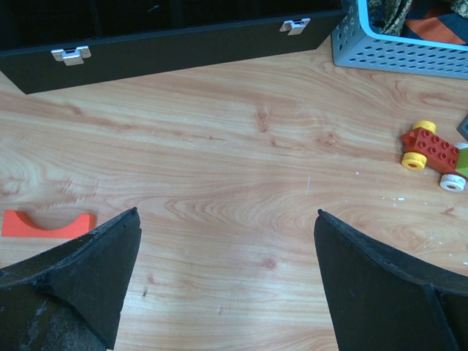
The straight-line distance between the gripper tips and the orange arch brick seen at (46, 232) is 23 centimeters.
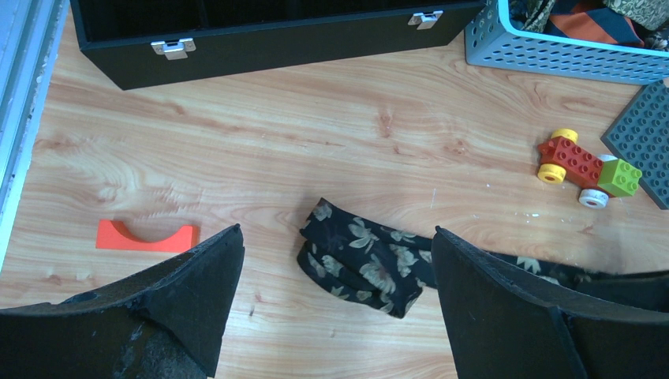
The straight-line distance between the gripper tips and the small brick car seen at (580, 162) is 37 centimeters.
